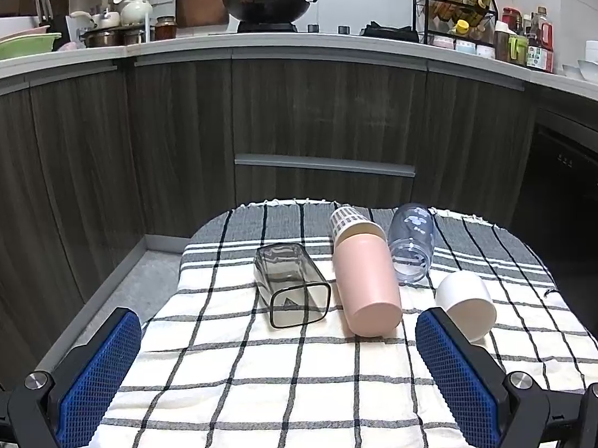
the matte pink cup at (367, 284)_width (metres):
0.06
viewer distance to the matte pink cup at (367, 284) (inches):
13
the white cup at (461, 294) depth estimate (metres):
0.31
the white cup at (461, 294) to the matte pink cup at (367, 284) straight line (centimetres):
10
